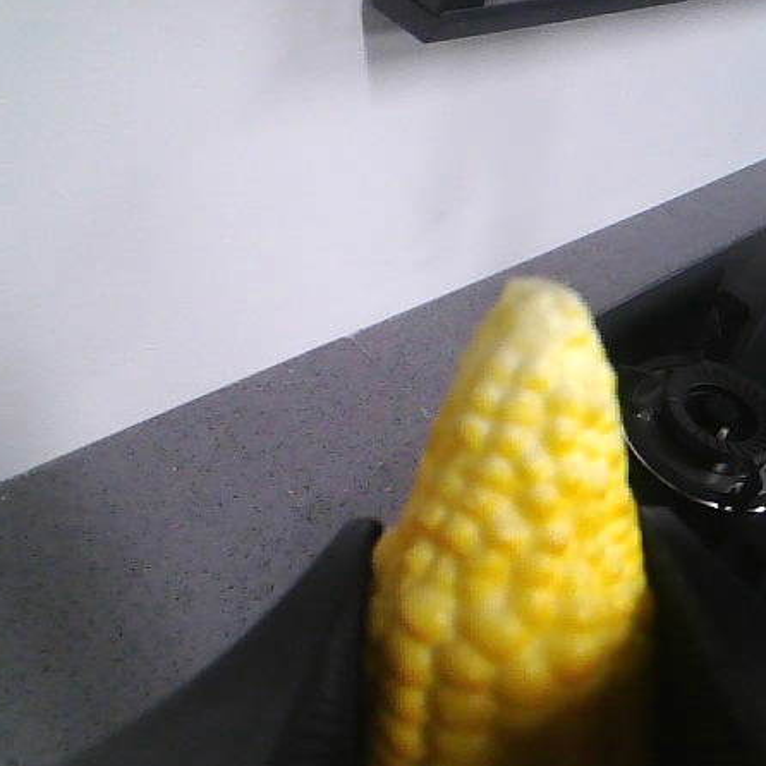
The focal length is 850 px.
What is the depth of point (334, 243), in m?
0.670
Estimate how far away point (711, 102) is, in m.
1.000
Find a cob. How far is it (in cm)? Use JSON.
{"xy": [514, 564], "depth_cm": 9.2}
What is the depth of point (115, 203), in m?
0.507
